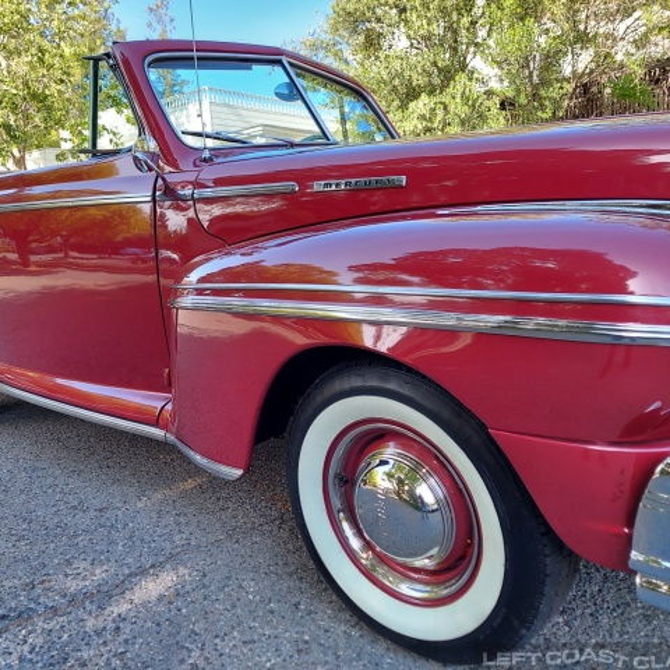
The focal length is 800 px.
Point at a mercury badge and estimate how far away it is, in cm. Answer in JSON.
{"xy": [359, 183], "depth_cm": 206.3}
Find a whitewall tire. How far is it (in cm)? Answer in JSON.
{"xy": [419, 517], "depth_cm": 181.0}
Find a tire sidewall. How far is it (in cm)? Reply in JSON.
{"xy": [486, 499], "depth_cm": 167.8}
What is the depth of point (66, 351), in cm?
284.8
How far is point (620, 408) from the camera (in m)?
1.46
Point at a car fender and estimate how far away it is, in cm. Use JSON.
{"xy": [472, 355], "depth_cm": 159.2}
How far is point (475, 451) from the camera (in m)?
1.66
